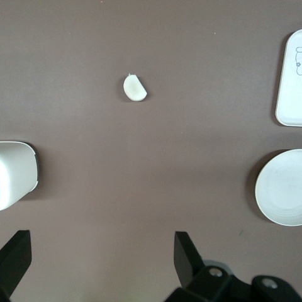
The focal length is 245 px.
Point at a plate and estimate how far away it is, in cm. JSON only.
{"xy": [287, 187], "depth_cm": 62.5}
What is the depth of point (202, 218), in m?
0.649
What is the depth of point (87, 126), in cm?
61.9
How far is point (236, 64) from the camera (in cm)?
58.5
